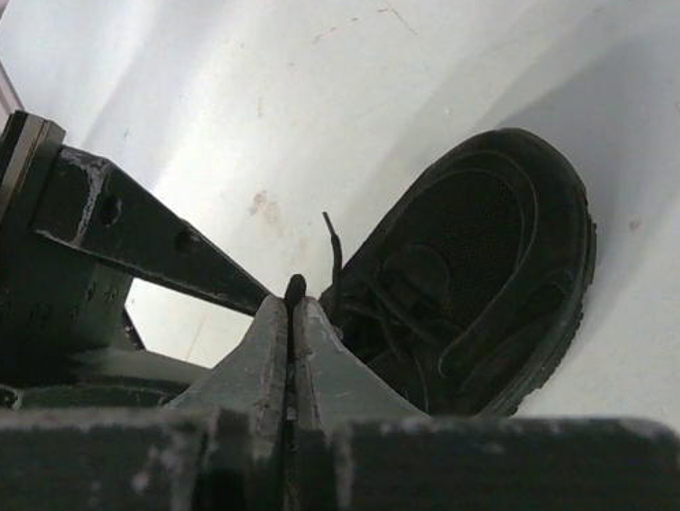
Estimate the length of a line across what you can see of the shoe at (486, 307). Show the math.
True size ≈ 11.1 cm
Opposite edges: (418, 180), (530, 390)
Apparent size = √((530 − 418)² + (390 − 180)²) = 238 px
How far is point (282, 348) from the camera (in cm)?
10.6
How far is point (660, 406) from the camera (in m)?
0.259
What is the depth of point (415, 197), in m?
0.265
